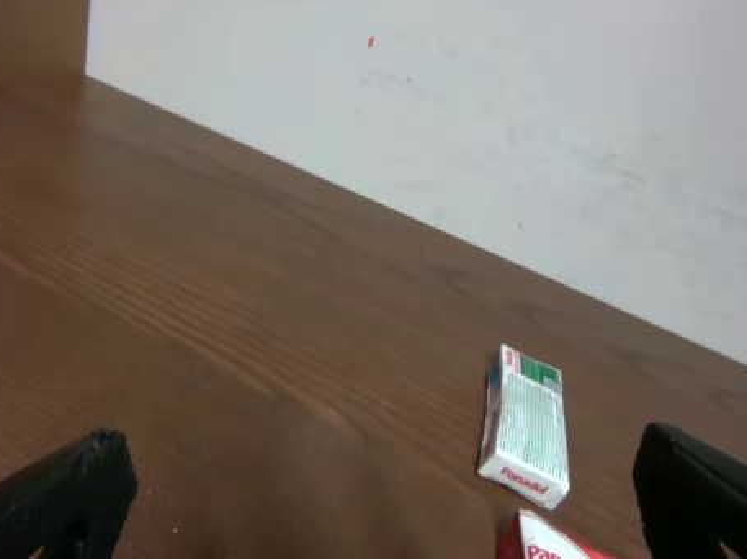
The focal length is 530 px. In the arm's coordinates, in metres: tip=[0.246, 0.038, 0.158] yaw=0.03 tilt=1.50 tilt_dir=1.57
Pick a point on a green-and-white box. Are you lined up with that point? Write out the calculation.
Green-and-white box: at (527, 425)
Where the gripper would land if it went straight down: below the picture
Error right in the picture ≈ 0.154 m
Error up in the picture ≈ 0.175 m
Picture right, in the arm's axes = (cos(yaw), sin(yaw)) = (cos(0.03), sin(0.03)) = (1.000, 0.030)
Picture up, in the arm's axes = (-sin(yaw), cos(yaw)) = (-0.030, 1.000)
Move = error right × picture right + error up × picture up = 0.154 × (1.000, 0.030) + 0.175 × (-0.030, 1.000) = (0.149, 0.180) m
New position = tip + move = (0.246, 0.038) + (0.149, 0.180) = (0.395, 0.218) m
Distance to move = √(0.149² + 0.180²) = 0.234 m
Lined up (within 0.02 m)? 0.234 ≥ 0.02, so no
